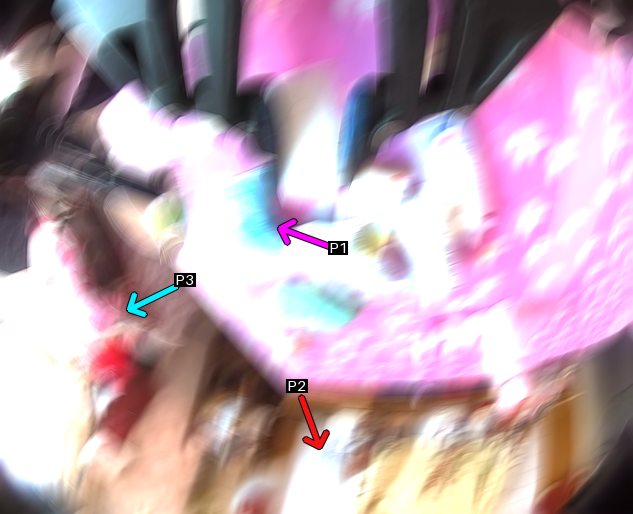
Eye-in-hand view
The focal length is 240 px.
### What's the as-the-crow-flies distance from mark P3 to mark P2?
1455 millimetres.

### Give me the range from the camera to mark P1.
286 millimetres.

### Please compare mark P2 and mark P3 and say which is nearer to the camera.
Mark P3.

